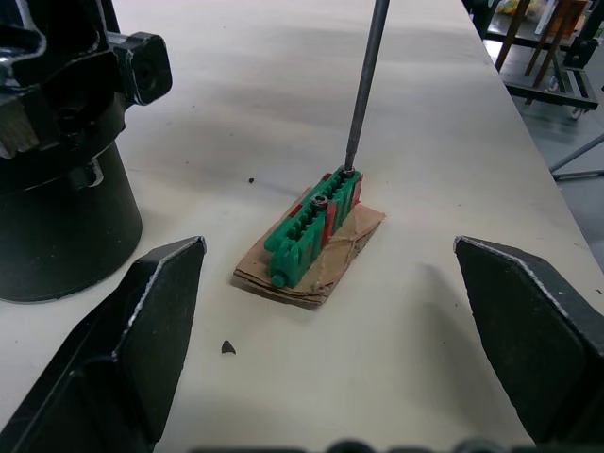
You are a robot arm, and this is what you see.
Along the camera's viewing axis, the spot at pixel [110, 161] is 0.095 meters out.
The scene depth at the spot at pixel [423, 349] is 0.094 meters.
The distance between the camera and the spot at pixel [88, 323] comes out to 0.060 meters.
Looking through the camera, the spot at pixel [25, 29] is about 0.059 meters away.
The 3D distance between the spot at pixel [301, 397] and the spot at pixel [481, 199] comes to 0.100 meters.
